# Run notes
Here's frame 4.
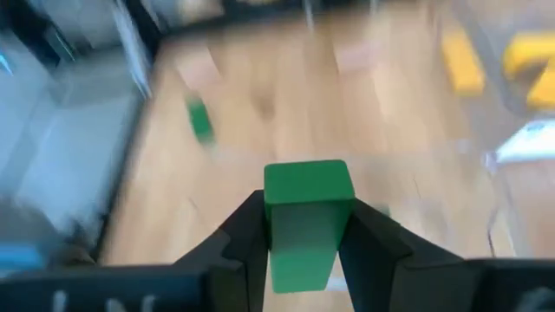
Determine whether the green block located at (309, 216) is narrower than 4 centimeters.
yes
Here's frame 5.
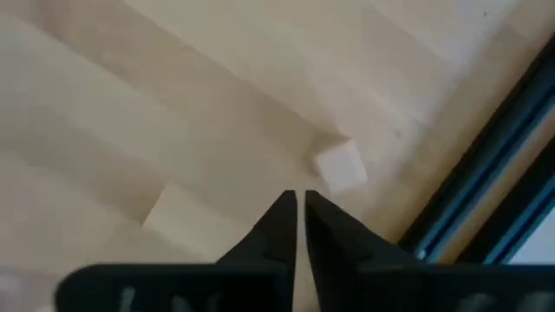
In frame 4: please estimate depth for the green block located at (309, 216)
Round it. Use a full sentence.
The distance between the lens and the green block located at (309, 216) is 8 centimeters.
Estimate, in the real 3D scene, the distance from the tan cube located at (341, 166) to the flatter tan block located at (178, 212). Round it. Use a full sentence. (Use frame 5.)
The real-world distance between the tan cube located at (341, 166) and the flatter tan block located at (178, 212) is approximately 13 centimeters.
